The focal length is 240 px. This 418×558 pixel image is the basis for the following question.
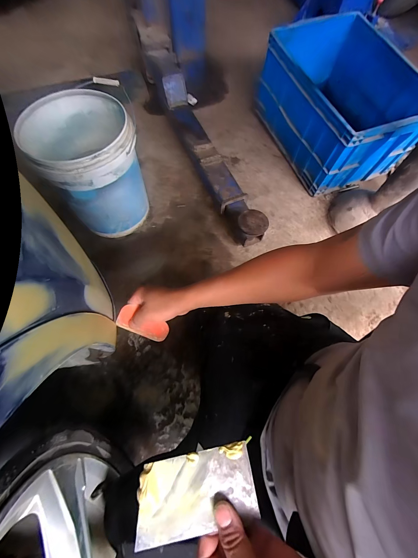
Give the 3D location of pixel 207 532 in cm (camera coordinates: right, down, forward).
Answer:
(-0.2, 25.7, 24.1)

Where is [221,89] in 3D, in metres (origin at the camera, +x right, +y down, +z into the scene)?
(0.066, -0.981, 1.232)

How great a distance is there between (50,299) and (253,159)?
1.047 metres

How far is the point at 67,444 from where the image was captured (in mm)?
403

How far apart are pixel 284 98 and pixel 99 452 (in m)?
1.233

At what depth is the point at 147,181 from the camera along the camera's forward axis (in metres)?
1.016

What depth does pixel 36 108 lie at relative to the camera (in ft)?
2.290

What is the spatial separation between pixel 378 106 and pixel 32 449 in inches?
58.58

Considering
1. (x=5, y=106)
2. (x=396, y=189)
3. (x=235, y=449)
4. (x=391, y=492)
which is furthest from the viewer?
(x=5, y=106)

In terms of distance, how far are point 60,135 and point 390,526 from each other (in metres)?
1.085

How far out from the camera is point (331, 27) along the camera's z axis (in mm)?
916

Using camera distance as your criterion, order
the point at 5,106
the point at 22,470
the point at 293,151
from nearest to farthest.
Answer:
the point at 22,470
the point at 293,151
the point at 5,106

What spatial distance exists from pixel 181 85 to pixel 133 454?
1.369 m

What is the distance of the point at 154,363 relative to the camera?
30.07 inches

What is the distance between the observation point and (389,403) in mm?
209

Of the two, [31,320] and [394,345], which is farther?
[394,345]

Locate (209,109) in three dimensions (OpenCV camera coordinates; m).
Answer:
(0.003, -0.809, 1.132)

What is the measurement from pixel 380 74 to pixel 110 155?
1.148m

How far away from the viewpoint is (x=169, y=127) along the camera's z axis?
3.615 ft

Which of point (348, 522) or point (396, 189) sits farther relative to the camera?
point (396, 189)

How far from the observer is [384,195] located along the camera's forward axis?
80.4cm

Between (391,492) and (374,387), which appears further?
(374,387)

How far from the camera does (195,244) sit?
90.5 centimetres
